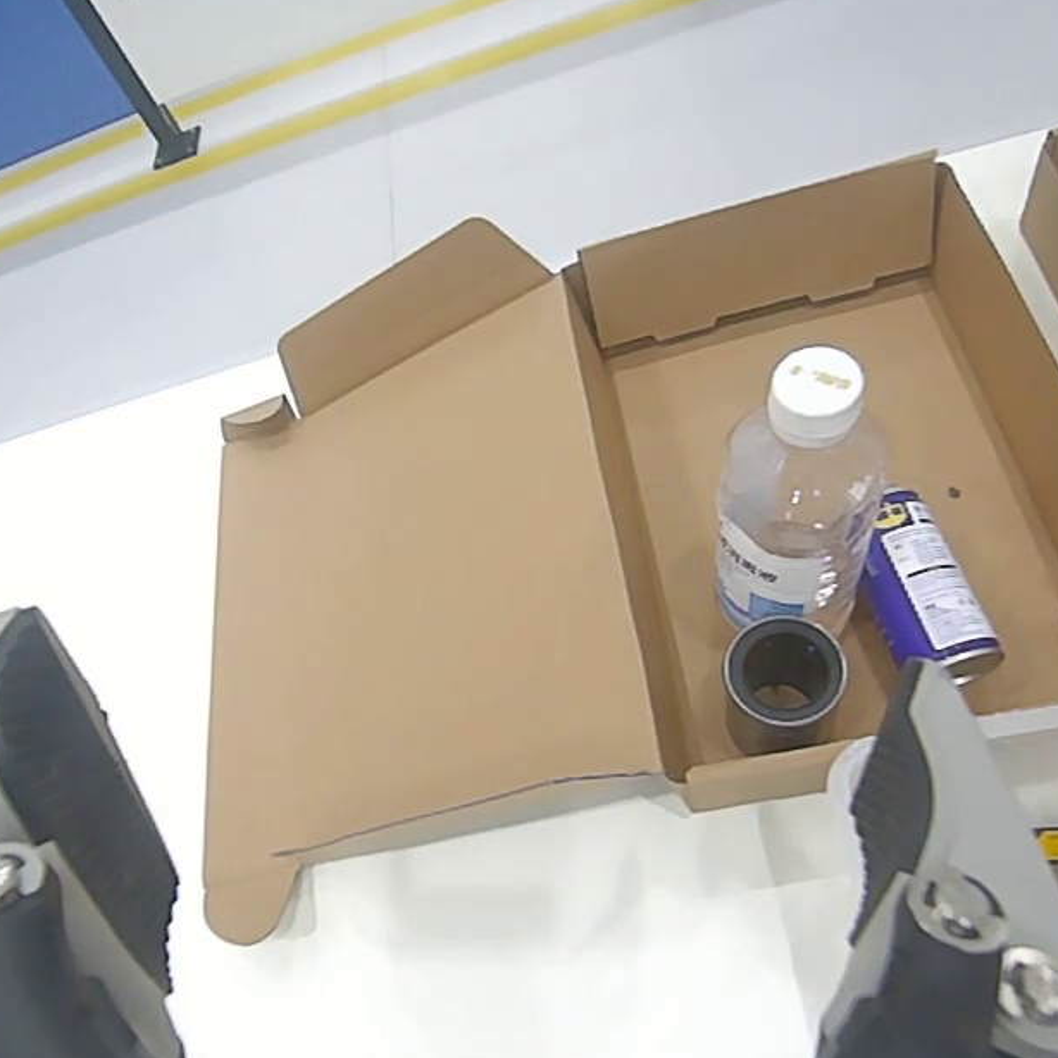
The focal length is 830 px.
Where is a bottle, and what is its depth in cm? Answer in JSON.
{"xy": [800, 504], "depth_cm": 30.3}
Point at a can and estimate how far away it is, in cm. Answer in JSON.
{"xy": [931, 583], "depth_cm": 37.4}
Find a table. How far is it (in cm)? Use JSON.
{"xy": [54, 569], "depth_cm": 59.6}
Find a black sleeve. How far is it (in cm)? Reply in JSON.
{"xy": [779, 691], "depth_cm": 37.2}
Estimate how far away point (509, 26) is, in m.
2.109
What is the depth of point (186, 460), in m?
0.602
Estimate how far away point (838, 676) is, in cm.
34.4
